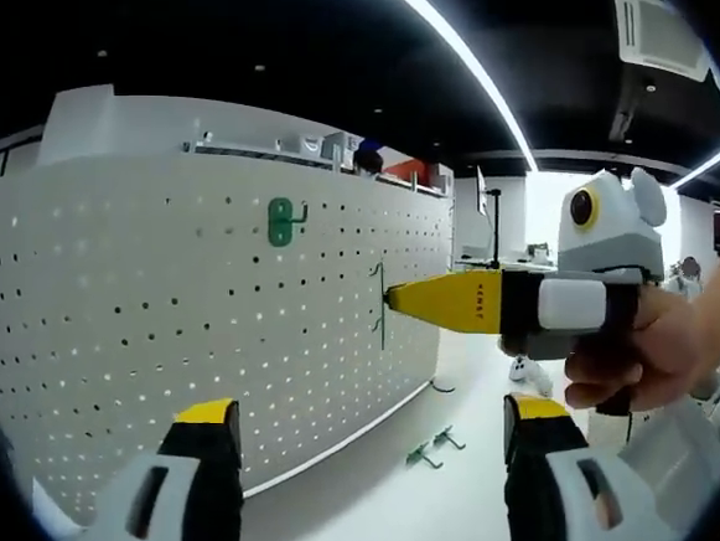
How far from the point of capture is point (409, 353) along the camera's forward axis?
1.413 feet

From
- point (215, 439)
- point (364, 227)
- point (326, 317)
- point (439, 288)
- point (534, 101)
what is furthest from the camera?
point (534, 101)

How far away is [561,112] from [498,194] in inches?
93.07

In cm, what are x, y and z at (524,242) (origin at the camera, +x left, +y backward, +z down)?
(-325.1, -444.0, -58.1)

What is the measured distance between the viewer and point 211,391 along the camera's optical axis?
0.19 meters

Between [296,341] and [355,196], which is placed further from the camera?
[355,196]

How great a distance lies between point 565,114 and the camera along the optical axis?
2.36m

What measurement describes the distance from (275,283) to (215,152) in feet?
7.44

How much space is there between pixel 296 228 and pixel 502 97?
2996 mm

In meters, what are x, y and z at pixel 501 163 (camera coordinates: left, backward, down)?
(-2.889, -4.532, -2.251)

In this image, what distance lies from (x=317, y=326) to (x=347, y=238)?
0.341 feet

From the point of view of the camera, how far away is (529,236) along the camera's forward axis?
4454mm

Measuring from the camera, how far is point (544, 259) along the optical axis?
3.12m

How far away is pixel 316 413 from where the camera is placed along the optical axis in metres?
0.29

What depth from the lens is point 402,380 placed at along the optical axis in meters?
0.42

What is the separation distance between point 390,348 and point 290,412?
0.18m

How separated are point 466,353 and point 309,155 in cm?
246.8

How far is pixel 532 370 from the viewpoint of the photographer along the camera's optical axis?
0.44 m

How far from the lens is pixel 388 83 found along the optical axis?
2.53m

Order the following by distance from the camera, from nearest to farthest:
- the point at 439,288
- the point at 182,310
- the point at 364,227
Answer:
the point at 439,288
the point at 182,310
the point at 364,227

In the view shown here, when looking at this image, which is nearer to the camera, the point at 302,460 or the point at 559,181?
the point at 302,460

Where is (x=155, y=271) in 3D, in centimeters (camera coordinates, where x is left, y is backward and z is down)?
(15.7, -15.6, -0.1)
